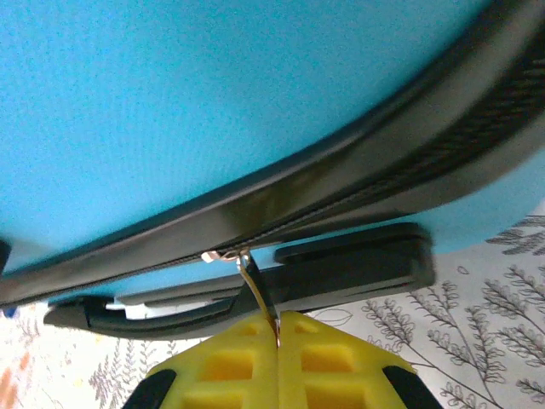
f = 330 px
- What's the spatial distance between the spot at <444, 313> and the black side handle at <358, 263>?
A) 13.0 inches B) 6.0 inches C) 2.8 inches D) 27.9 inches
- C
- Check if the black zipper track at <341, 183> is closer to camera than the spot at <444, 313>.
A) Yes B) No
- A
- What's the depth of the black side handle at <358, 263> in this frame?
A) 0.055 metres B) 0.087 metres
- B
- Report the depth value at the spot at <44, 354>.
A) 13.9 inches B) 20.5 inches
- A
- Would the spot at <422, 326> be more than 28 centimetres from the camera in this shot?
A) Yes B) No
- B
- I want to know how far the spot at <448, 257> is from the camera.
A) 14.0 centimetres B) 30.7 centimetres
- A
